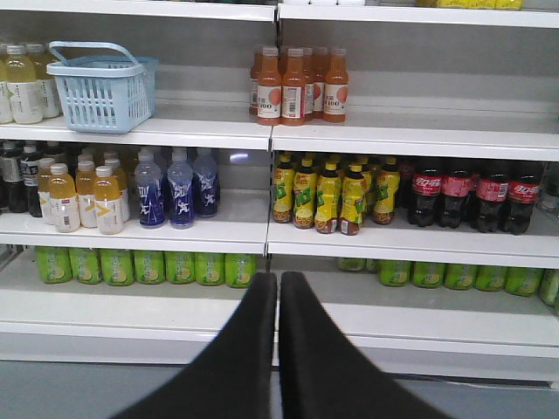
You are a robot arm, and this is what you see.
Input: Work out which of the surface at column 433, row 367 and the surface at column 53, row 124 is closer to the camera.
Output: surface at column 53, row 124
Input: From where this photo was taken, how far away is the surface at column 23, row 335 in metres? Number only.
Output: 1.24
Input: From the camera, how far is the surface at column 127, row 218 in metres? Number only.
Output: 1.23
